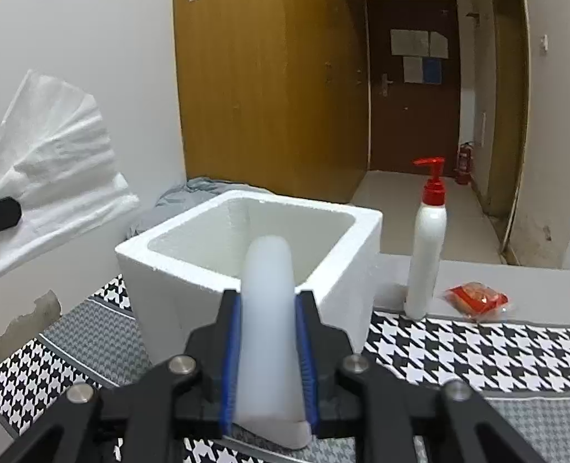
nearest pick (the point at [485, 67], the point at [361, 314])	the point at [361, 314]
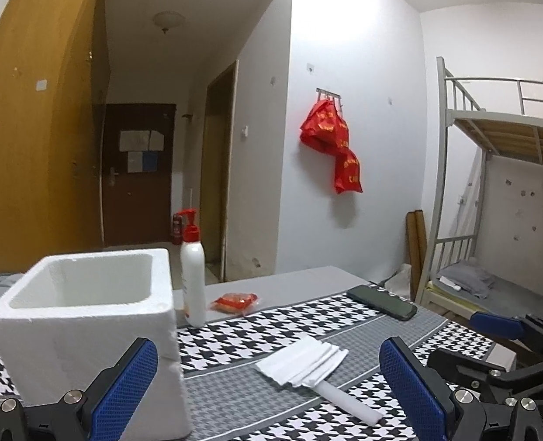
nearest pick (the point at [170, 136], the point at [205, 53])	the point at [205, 53]
